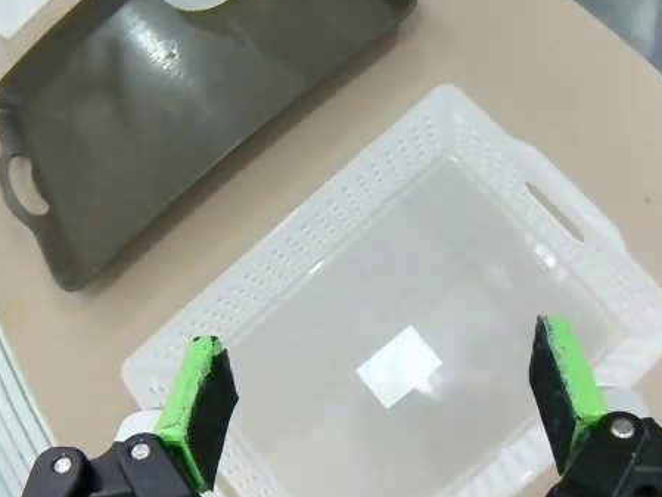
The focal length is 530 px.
> How far should the white basket at (428, 238) move left/right, up/down and forward/back, in the camera's frame, to reach where the small white label at (403, 366) is? [millimetres] Positive means left and down and forward.
[19, 89, -22]
> Please say whether the small white label is narrow enough for gripper fingers that open to 24mm.
no
> To bring the dark brown tray at (127, 102) to the small white label, should the robot move it toward the left or the right side of the image?
right
> Looking from the dark brown tray at (127, 102) in the image, is the white basket at (428, 238) up or down?
down
